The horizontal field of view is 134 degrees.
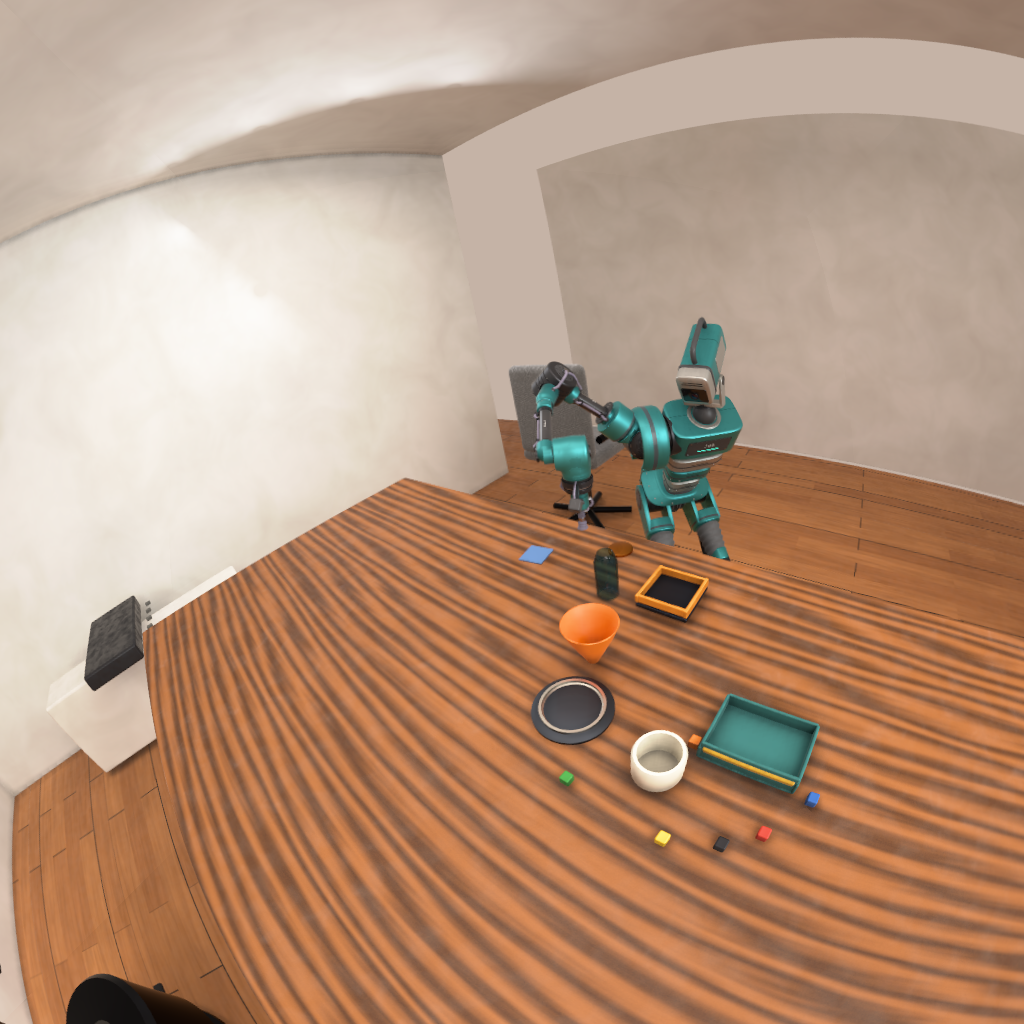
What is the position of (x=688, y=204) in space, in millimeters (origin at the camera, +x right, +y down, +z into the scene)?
(1385, -2413, 2642)

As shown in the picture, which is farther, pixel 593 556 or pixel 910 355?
pixel 910 355

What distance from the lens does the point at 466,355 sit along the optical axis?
3118mm

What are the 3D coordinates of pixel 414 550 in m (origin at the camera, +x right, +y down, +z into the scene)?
(-0.300, 0.118, 1.317)

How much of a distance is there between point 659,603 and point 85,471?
253.8 cm

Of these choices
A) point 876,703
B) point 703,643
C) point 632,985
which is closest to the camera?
point 632,985

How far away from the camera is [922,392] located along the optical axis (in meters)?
2.07

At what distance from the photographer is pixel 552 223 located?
138.30 inches

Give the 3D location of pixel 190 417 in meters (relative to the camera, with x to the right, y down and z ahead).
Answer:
(-1.694, -0.498, 1.832)

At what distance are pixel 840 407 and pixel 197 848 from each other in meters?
4.02

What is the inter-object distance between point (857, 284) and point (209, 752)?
400.8 centimetres

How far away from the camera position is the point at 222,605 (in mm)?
1218

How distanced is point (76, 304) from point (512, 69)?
2.44m

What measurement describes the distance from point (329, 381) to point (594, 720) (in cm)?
240.9

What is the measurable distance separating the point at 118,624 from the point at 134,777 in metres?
0.82

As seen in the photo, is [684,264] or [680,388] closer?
[680,388]

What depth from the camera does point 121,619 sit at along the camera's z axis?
4.723 feet

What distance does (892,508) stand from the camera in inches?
83.04

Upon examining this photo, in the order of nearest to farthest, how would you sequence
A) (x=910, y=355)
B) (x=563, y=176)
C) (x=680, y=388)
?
(x=680, y=388) < (x=910, y=355) < (x=563, y=176)

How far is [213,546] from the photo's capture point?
205.6 centimetres

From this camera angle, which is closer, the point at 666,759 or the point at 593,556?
the point at 666,759

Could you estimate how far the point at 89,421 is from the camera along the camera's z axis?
1.41 m

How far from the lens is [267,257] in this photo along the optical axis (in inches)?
74.84
